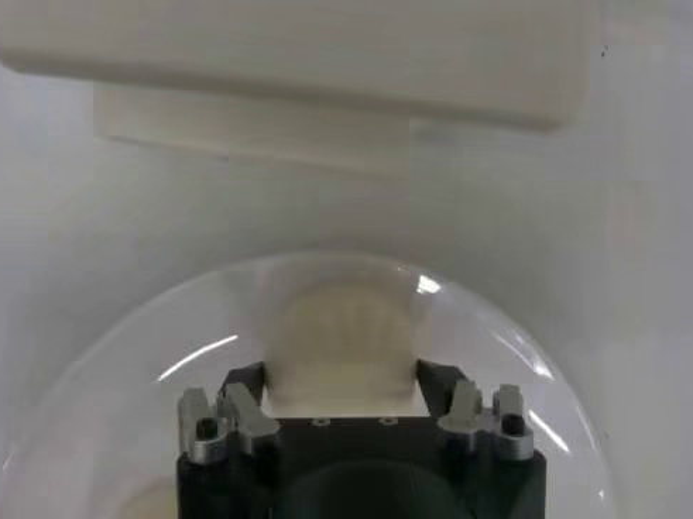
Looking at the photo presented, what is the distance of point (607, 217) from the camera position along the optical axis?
0.934ft

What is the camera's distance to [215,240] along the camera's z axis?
9.67 inches

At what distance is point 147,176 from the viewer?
241 mm

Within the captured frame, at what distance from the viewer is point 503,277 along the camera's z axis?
0.27m

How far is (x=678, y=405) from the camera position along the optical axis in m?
0.29

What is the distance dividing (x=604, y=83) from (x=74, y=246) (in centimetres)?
31.7

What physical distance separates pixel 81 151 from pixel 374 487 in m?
0.22

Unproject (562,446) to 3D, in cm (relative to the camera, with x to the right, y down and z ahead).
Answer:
(11.8, 10.2, 25.7)

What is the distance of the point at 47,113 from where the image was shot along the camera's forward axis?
234 mm

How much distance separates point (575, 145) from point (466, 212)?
0.260ft

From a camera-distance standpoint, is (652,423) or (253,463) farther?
(652,423)

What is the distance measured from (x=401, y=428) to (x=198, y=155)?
0.17m

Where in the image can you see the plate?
(79, 408)

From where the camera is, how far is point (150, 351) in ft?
0.73

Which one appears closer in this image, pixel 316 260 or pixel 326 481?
pixel 326 481

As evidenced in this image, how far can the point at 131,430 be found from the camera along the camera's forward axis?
22.5cm

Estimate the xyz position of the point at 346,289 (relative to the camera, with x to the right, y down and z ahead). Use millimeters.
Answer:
(0, 16, 243)

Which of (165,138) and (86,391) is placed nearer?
(86,391)
